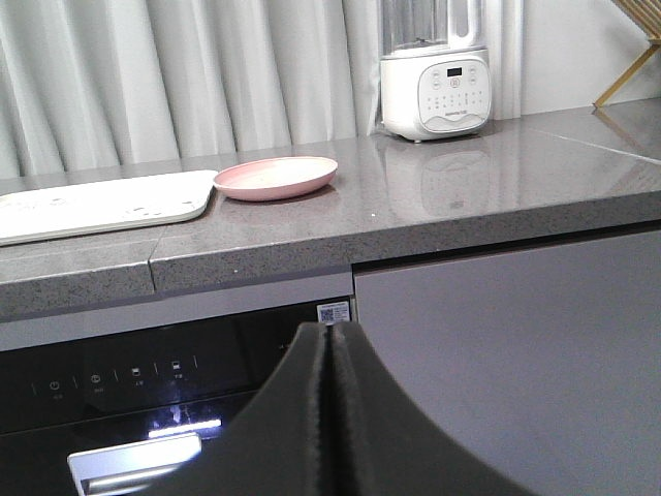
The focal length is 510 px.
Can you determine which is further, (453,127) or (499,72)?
(499,72)

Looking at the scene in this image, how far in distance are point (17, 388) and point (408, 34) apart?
95.5 cm

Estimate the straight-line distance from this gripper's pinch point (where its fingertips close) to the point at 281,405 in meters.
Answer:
0.040

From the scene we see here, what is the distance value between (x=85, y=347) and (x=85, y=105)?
683mm

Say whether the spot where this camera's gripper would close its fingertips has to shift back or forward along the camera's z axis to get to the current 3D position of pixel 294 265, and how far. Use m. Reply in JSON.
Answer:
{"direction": "forward", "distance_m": 0.481}

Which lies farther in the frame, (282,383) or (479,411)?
(479,411)

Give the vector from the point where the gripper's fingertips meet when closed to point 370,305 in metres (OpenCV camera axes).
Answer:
(0.049, 0.060, 0.525)

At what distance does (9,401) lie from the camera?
2.048 ft

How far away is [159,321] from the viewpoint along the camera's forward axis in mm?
616

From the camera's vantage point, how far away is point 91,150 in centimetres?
115.2

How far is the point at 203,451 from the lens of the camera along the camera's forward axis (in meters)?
0.067

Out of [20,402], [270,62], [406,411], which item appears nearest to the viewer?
[406,411]

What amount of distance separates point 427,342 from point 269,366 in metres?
0.208

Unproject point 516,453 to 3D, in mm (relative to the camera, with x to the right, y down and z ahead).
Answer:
(272, 322, 759)

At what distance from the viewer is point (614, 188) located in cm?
64.7

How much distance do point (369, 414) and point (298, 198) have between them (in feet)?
2.217

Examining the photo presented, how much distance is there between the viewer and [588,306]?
2.257 feet

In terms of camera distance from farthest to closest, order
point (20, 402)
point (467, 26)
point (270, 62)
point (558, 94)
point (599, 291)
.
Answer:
point (558, 94)
point (270, 62)
point (467, 26)
point (599, 291)
point (20, 402)

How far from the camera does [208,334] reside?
63.3 centimetres

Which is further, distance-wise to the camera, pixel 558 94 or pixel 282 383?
pixel 558 94

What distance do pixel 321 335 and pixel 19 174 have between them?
1272 mm

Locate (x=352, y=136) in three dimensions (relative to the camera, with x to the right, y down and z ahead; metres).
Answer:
(0.052, -0.231, 1.219)

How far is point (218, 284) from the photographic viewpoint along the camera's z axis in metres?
0.608

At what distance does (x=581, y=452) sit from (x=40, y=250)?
2.666 ft

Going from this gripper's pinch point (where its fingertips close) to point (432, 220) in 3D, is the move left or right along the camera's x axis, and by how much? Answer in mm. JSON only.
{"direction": "right", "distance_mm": 120}

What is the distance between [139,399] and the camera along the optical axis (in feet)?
2.128

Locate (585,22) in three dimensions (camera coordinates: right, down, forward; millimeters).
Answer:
(591, -494, 1202)
